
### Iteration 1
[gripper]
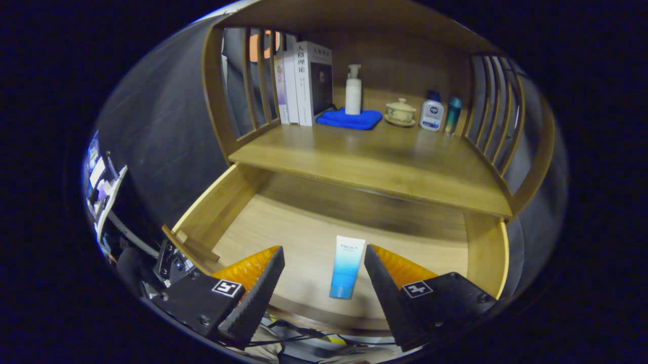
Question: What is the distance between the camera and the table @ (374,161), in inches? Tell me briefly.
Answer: Roughly 9.3in from the viewpoint.

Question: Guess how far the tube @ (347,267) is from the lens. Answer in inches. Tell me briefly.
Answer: Maybe 8.2in.


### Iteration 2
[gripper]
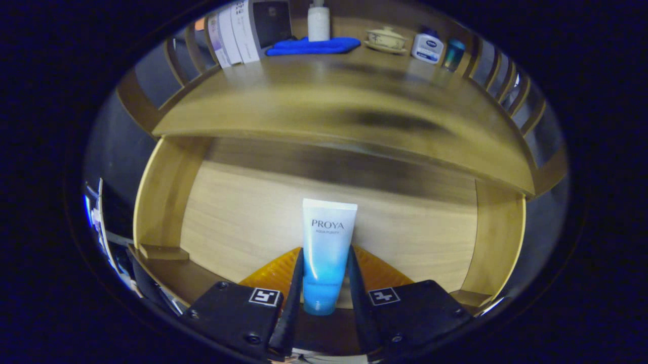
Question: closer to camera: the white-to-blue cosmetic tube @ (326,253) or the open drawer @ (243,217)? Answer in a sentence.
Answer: The nearer one is the white-to-blue cosmetic tube.

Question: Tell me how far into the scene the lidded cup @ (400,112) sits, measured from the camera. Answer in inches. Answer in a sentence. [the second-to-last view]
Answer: The depth is 13.6in.

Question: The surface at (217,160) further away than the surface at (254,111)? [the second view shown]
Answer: yes


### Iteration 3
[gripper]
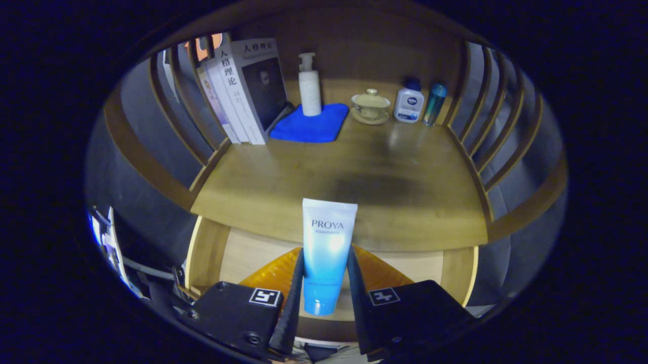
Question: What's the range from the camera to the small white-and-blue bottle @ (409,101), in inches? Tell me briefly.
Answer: Depth: 11.0in.

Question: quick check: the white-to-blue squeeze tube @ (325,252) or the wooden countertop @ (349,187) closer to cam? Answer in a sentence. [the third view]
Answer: The white-to-blue squeeze tube is in front.

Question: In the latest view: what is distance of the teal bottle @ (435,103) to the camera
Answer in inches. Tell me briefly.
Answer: Roughly 10.8in.


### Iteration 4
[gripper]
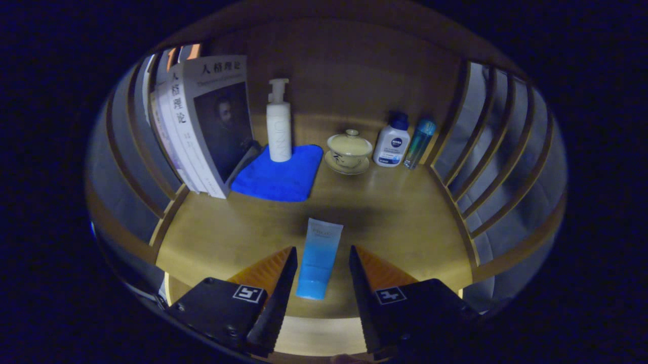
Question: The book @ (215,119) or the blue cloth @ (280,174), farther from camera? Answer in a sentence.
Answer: It's the blue cloth.

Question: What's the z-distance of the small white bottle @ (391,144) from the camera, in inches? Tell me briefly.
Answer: Approximately 11.4in.

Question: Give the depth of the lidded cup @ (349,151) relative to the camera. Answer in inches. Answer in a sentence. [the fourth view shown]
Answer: Its depth is about 10.4in.


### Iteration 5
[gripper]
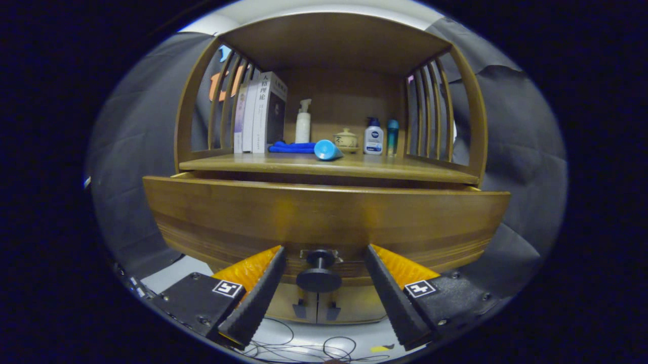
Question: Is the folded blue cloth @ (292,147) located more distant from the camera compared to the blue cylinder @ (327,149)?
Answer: yes

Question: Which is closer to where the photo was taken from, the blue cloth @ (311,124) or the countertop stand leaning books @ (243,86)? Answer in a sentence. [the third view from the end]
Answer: The countertop stand leaning books is closer.

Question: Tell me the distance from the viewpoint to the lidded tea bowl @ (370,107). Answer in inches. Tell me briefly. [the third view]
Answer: About 11.0in.

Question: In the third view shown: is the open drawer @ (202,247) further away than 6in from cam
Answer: yes

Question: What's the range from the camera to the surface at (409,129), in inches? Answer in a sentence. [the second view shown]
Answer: That's 3.8in.

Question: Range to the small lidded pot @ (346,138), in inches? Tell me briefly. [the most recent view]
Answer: 17.5in, roughly.

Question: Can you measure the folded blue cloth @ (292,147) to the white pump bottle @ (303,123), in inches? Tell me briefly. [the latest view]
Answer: About 5.1in apart.

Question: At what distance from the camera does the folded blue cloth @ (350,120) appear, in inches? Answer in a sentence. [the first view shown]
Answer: The folded blue cloth @ (350,120) sits about 14.1in away.

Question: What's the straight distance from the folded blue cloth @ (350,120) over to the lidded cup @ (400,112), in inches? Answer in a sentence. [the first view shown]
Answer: They're about 5.4in apart.

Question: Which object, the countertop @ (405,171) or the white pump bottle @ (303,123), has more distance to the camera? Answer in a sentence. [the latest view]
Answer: The white pump bottle is the more distant one.

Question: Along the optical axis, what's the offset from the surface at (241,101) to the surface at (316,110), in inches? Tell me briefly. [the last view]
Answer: Roughly 6.1in farther from the camera.

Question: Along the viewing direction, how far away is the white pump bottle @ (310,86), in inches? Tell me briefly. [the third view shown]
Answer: About 11.1in from the camera.

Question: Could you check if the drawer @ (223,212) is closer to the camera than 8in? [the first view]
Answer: no

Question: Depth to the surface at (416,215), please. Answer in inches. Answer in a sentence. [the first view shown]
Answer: I'd say 11.4in.

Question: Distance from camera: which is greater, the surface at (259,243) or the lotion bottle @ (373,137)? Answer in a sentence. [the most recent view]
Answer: That's the lotion bottle @ (373,137).

